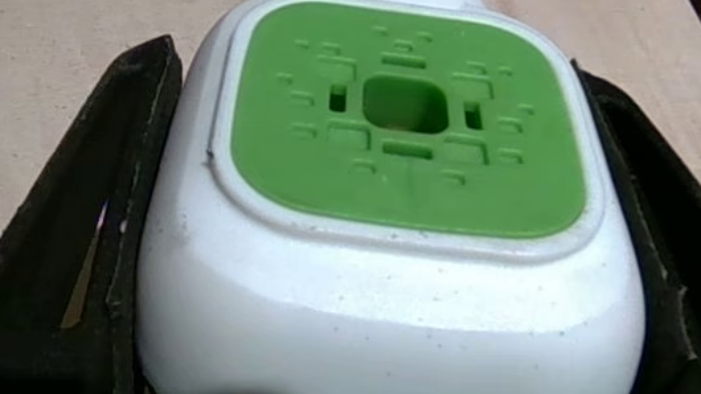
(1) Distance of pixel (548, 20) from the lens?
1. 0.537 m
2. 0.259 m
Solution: 2.
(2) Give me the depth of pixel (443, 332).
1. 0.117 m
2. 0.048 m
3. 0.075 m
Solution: 3.
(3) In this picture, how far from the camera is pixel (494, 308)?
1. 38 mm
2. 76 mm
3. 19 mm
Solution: 2.
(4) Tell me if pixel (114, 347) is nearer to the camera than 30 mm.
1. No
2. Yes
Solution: 1.
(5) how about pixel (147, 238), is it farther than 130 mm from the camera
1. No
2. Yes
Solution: 1.
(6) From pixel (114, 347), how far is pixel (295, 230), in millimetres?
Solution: 20 mm.
